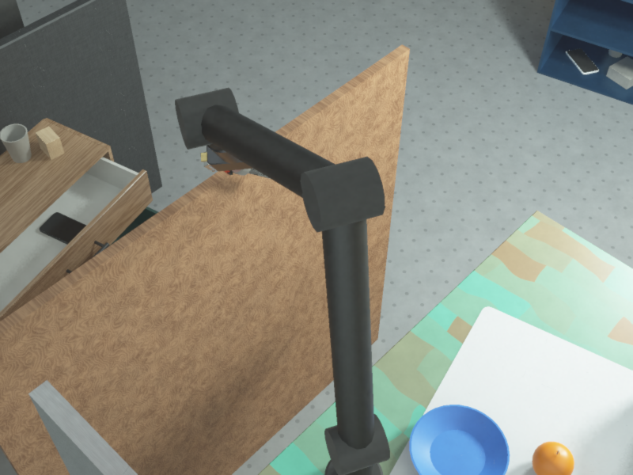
The surface at (479, 199) is further than the surface at (458, 426) by how much? Tell me briefly. 148 centimeters, approximately.
distance from camera to the plate located at (458, 443)? Tell me briefly. Estimated at 131 centimeters.
How far would I have to move to get from the plate located at (458, 443) to the surface at (458, 426) in a straight line? Tell me briefly. The distance is about 3 centimeters.
Looking at this photo, what's the depth of the surface at (487, 450)? Tell me briefly. The camera is 131 centimeters from the surface at (487, 450).
Report the point-to-point distance between the surface at (495, 427) and the surface at (391, 431). Tell me briefly. Best guess: 16 centimeters.
Please tell me the depth of the surface at (391, 431) as seen from the camera. Tell me briefly. The depth is 133 centimeters.
Say the depth of the surface at (71, 388). Tell me briefly. Close to 143 centimeters.
What's the camera depth reading for the surface at (495, 427)? Tell me briefly. That's 131 centimeters.
